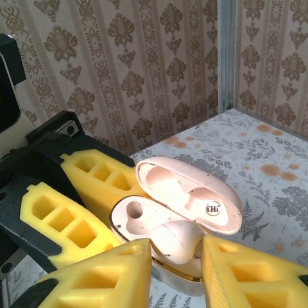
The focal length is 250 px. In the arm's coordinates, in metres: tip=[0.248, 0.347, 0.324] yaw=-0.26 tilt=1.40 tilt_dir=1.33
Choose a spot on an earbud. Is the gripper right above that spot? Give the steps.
Earbud: pixel (175, 240)
Going straight down, the gripper lands at: (177, 249)
Error right in the image ≈ 0.000 m
Error up in the image ≈ -0.005 m (measured in the arm's xy plane; from this camera angle, the point appears above the landing spot)
Image right, in the arm's axes = (cos(yaw), sin(yaw)) = (cos(-0.26), sin(-0.26)) = (0.966, -0.257)
Image up, in the arm's axes = (-sin(yaw), cos(yaw)) = (0.257, 0.966)
Move = error right × image right + error up × image up = 0.000 × (0.966, -0.257) + (-0.005) × (0.257, 0.966) = (-0.001, -0.005) m
Goal = tip + move = (0.248, 0.347) + (-0.001, -0.005) = (0.247, 0.342) m
Length of the move = √((-0.001)² + (-0.005)²) = 0.005 m
Lined up (within 0.02 m)? 0.005 < 0.02, so yes
